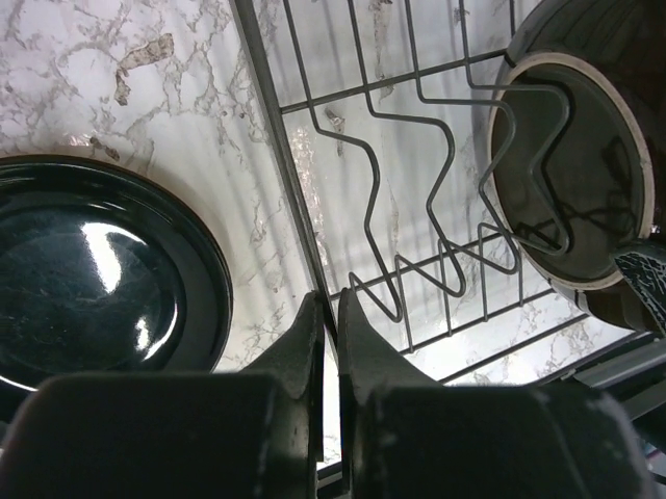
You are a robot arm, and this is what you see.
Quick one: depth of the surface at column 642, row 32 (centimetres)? Roughly 13.9 cm.
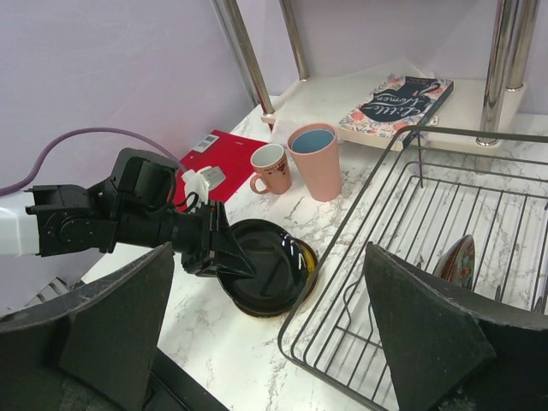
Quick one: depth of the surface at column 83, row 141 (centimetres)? Roughly 70.6 cm.
